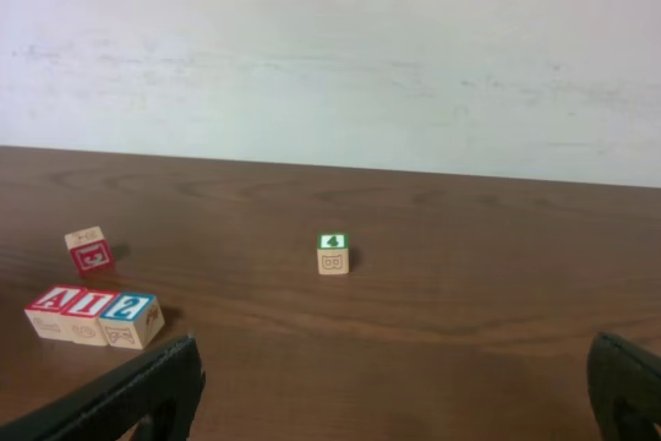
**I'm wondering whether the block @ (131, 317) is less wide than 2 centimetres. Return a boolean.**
False

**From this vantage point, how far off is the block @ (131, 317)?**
292 millimetres.

